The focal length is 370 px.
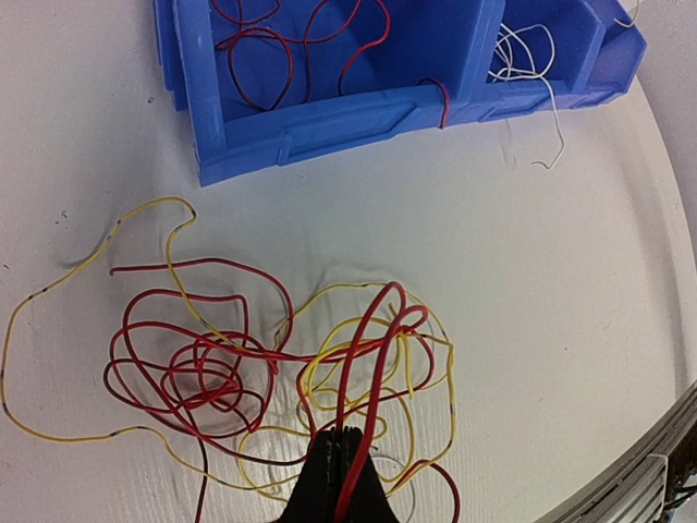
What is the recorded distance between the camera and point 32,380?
138 mm

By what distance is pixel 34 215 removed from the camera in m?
0.155

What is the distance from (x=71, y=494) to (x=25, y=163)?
185mm

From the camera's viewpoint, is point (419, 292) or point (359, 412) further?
point (419, 292)

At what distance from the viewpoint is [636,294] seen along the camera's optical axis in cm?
32.3

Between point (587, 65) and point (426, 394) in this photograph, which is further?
point (587, 65)

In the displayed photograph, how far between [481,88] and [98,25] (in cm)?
25.8

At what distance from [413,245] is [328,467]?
0.564ft

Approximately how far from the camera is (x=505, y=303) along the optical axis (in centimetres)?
24.7

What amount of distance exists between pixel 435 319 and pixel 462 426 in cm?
7.5

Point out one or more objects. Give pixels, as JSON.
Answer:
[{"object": "red cable", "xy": [381, 359]}]

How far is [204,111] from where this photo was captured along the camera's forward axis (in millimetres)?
125

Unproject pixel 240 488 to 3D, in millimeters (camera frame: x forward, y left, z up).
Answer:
(164, 52, -123)

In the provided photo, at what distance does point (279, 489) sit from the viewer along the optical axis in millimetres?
171

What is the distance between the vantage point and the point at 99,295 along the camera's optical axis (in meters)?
0.162

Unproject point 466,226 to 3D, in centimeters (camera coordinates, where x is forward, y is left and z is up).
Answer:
(24.7, -8.9, 2.1)

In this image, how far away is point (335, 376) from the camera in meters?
0.195

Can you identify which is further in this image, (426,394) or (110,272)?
(426,394)
